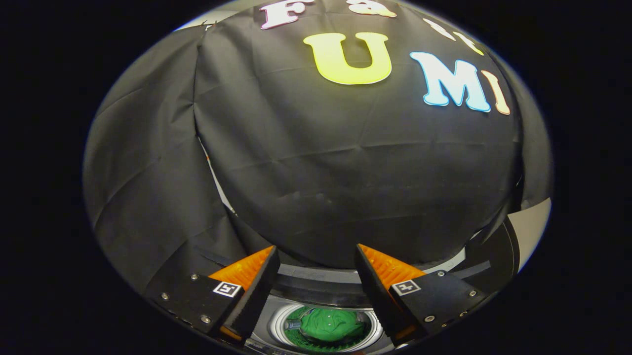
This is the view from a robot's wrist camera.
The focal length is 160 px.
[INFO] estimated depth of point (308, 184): 25.4 in.
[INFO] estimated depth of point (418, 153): 21.9 in.
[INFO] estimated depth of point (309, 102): 20.1 in.
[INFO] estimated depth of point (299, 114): 20.8 in.
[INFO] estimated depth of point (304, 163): 24.0 in.
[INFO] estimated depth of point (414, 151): 22.0 in.
